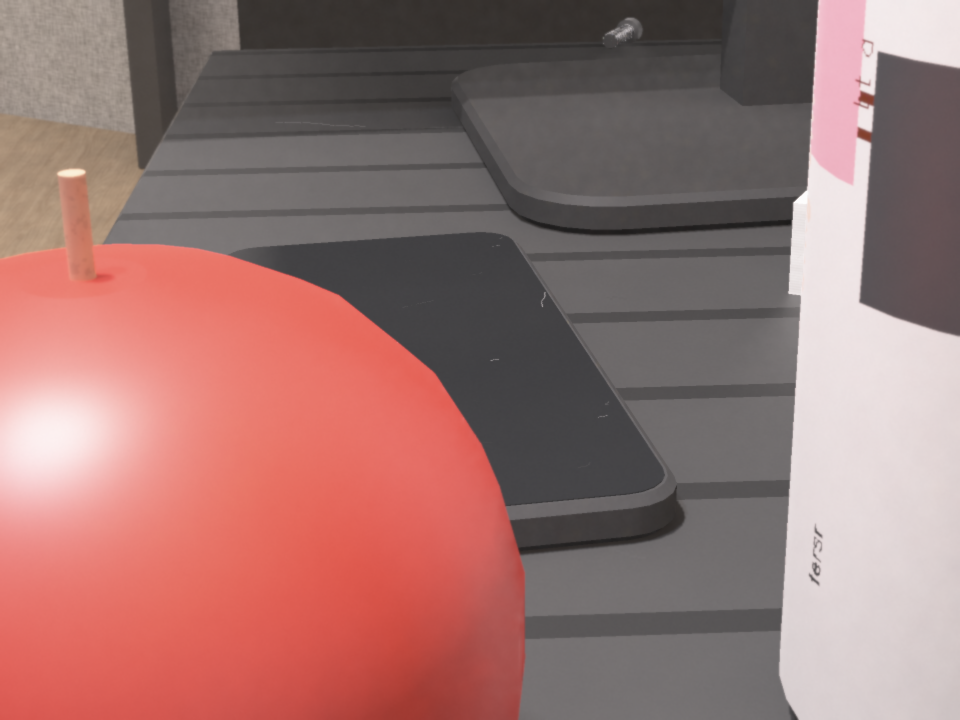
Which one is farther, camera-wise: the bolt at [623, 33] or the spot at pixel [767, 85]? the bolt at [623, 33]
how far between the bolt at [623, 33] and the spot at pixel [110, 476] ~0.528 meters
I'm trying to figure out how much farther back the spot at pixel [810, 121] is than the spot at pixel [490, 583]. Any idea? ~0.332 meters
How do the spot at pixel [110, 476] and the spot at pixel [467, 410] compare, which is closer to the camera? the spot at pixel [110, 476]
Which is the closer of the two, the spot at pixel [433, 302] or the spot at pixel [693, 172]? the spot at pixel [433, 302]
